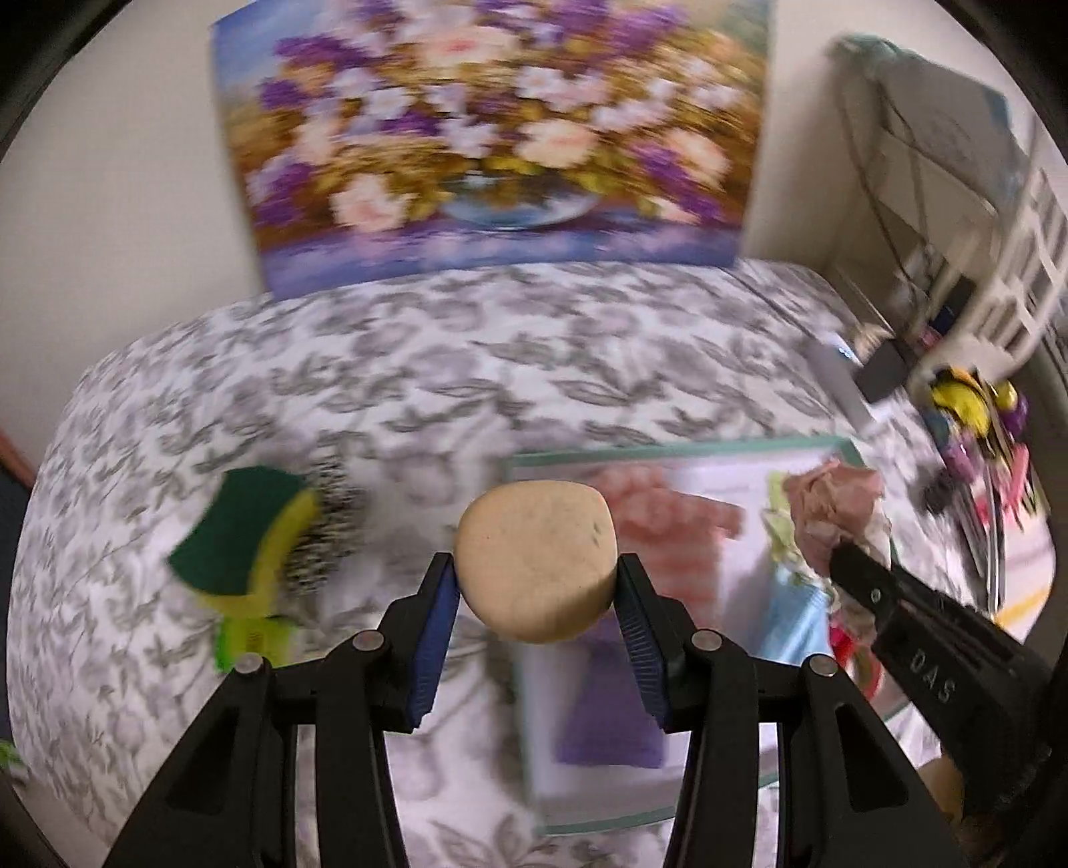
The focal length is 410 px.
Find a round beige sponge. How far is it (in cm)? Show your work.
Position in the image: (535, 555)
Edges: (535, 481), (535, 643)
Span in pixels = 643 - 481 = 162 px
True span ≈ 4.6 cm
Distance = focal length · true span / span in pixels = 410 · 4.6 / 162 = 11.6 cm
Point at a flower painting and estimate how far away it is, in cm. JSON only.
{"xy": [398, 137], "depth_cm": 29.7}
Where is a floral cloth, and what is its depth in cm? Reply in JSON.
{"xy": [417, 381], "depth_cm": 33.2}
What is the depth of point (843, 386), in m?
0.324
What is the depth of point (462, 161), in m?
0.329
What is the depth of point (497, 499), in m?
0.114
